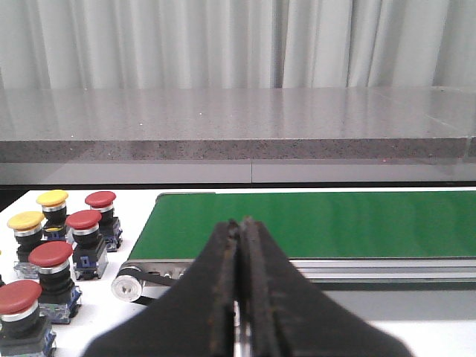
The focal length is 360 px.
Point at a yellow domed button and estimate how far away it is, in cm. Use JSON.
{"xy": [53, 197], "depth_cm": 47.6}
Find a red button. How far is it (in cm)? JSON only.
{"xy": [18, 295], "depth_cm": 29.7}
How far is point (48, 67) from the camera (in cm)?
115.5
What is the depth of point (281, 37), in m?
1.088
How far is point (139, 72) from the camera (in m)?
1.146
